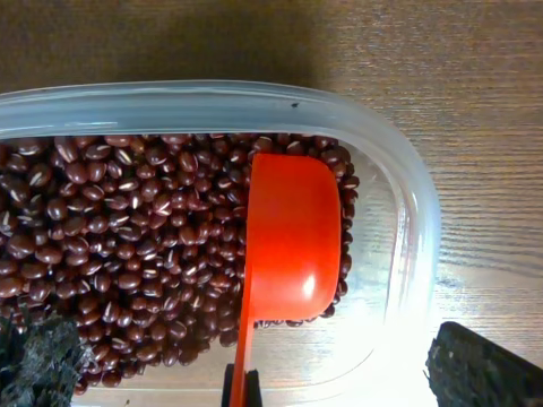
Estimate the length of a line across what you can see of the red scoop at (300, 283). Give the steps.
Real size ≈ 2.9 cm
Edges: (244, 278), (336, 287)
Apparent size = √((336 - 244)² + (287 - 278)²) = 92 px
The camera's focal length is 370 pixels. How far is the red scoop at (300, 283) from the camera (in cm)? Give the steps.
Depth = focal length × real size / apparent size = 370 × 2.9 / 92 = 11.7 cm
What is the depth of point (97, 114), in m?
0.091
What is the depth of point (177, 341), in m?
0.141
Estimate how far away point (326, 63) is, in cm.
15.6
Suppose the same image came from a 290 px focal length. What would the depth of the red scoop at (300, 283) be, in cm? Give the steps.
Depth = focal length × real size / apparent size = 290 × 2.9 / 92 = 9.1 cm
